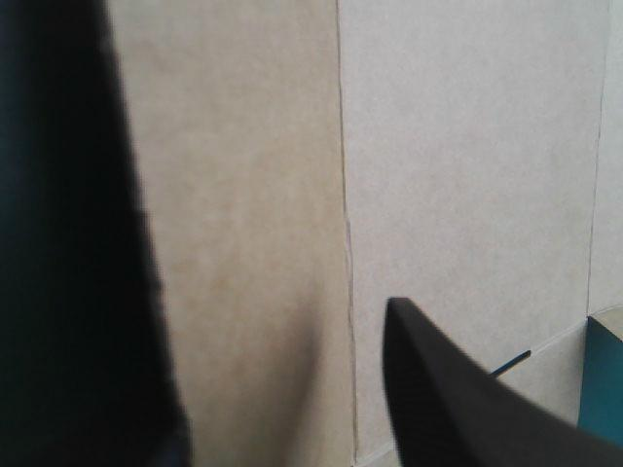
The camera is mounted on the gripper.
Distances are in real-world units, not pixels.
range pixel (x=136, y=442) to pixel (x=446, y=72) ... 166 millimeters
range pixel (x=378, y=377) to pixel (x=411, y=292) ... 36 millimeters
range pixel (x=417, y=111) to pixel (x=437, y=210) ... 42 millimeters
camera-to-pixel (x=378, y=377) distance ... 192 millimeters
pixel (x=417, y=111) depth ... 181 millimeters
